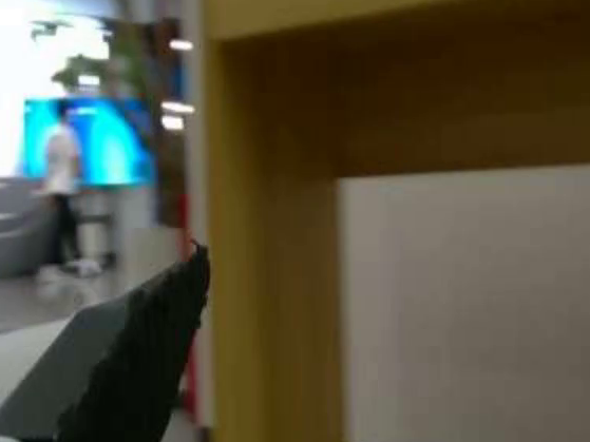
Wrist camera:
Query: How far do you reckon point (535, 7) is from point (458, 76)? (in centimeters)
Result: 22.9
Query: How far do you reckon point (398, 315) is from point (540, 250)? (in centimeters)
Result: 33.6
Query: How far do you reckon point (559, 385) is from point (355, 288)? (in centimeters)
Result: 48.4
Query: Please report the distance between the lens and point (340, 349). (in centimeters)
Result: 101.6
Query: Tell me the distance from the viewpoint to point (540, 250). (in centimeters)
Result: 102.2
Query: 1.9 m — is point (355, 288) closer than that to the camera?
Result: Yes.
